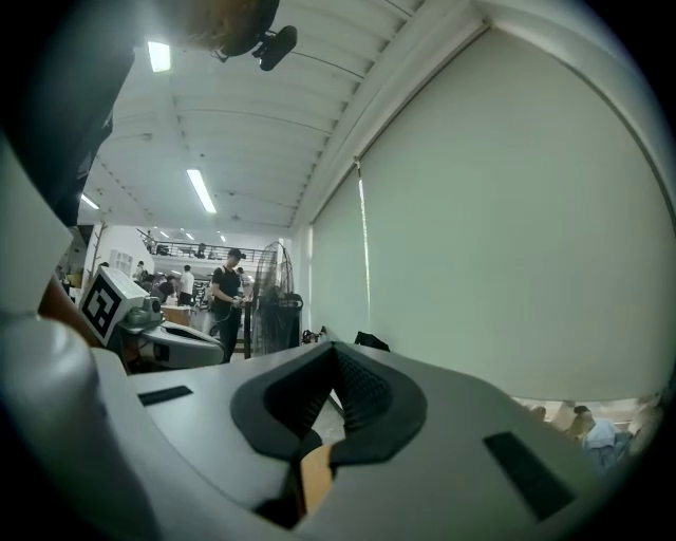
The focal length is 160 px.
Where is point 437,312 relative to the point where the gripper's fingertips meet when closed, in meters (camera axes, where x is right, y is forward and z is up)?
(0.557, 0.645, -0.196)

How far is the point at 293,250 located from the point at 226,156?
2.265 meters

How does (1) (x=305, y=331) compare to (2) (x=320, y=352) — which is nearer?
(2) (x=320, y=352)

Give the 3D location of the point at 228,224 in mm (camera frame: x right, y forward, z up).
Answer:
(-2476, 3254, 963)

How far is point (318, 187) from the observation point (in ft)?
7.517

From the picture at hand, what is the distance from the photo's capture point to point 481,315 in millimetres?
549

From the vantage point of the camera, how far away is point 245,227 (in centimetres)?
342.3

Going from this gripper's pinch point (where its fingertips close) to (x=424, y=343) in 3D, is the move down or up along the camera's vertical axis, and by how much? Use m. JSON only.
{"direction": "down", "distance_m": 0.395}

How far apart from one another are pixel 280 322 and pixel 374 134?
1819 mm

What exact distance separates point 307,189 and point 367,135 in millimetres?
1433

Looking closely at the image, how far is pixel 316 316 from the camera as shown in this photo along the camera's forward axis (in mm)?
2486

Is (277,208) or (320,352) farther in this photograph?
(277,208)

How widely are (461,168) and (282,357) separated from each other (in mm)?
1061

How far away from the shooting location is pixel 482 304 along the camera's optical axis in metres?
0.553

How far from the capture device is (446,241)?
0.743 metres

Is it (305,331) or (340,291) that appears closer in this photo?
(340,291)

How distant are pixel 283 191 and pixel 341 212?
137.7 cm

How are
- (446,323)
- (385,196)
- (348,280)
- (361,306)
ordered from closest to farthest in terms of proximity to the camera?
(446,323)
(385,196)
(361,306)
(348,280)

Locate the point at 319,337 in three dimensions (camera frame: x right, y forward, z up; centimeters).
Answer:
(-21.6, 208.5, -99.1)

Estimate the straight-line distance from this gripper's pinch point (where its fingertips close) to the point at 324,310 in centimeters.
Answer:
216.9

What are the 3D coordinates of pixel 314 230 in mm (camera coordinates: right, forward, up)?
(-399, 2986, 669)

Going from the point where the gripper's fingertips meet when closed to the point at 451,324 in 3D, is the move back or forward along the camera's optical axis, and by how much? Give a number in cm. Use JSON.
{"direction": "forward", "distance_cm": 56.5}

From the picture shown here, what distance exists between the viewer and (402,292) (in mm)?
994

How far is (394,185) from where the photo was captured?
111.5 centimetres

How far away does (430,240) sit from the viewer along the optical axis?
0.834 metres

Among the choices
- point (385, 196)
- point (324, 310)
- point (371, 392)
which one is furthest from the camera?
point (324, 310)

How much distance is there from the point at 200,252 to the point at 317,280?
362.3 cm
